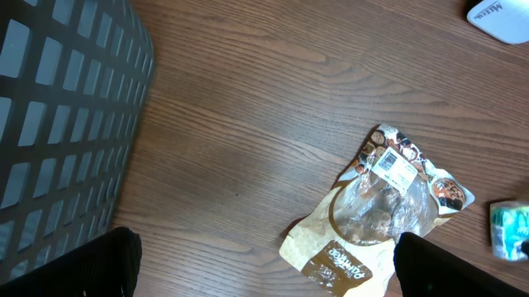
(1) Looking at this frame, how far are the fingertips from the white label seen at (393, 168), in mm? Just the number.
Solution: 303
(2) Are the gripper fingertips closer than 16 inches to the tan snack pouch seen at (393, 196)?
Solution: Yes.
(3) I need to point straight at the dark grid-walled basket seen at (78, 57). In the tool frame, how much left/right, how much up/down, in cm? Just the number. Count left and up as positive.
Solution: [+12.6, +4.9]
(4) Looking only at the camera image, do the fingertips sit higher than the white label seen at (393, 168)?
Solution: No.
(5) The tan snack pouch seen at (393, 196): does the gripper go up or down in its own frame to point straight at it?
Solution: down
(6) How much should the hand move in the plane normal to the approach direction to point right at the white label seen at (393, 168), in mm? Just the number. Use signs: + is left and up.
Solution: [-167, -103]
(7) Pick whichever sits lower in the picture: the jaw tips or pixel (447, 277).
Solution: Pixel (447, 277).
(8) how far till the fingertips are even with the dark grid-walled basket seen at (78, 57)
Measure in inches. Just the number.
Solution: 4.7
